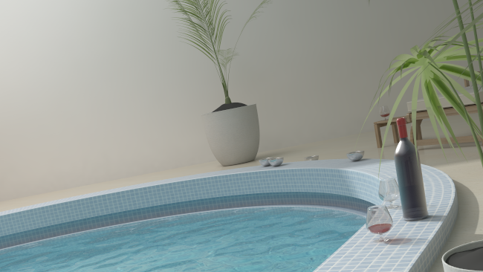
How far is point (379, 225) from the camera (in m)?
2.508
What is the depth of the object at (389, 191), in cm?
315.2
